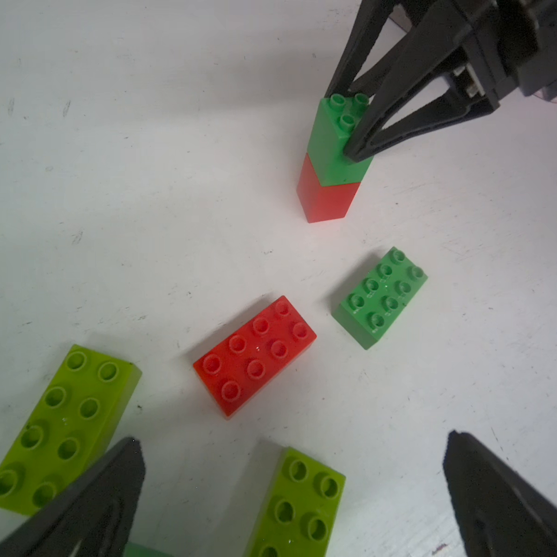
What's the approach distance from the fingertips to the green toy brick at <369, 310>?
10.3 cm
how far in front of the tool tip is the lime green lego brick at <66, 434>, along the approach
3.1 cm
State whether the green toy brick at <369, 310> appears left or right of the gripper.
Right
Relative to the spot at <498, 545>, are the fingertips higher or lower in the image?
Higher
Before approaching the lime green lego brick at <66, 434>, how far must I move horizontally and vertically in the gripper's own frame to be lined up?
Left by 10.2 cm, down by 3.3 cm
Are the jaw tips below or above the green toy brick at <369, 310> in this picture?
Below
